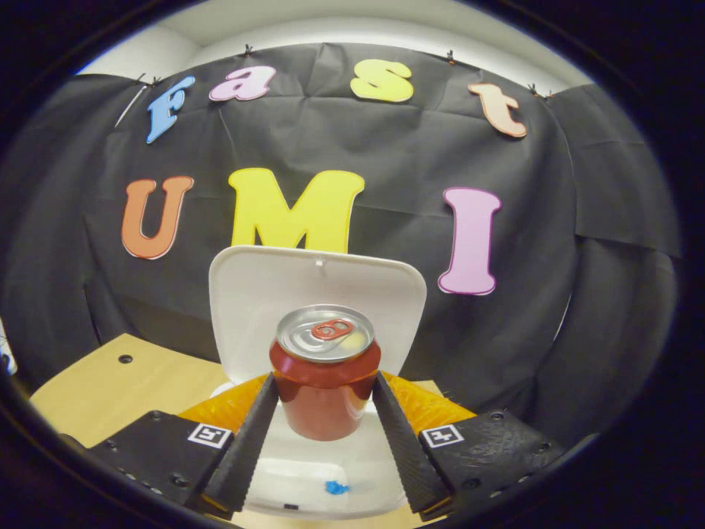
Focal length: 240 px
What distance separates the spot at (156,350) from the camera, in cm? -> Maybe 53.6 centimetres.
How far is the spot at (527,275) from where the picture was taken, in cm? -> Around 55.4 centimetres.
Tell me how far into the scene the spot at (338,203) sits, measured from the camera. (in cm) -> The depth is 55.3 centimetres.
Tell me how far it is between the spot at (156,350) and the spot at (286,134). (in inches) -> 35.0 inches
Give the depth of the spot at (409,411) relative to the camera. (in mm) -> Around 86 millimetres.
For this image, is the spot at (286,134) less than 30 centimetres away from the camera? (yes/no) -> no
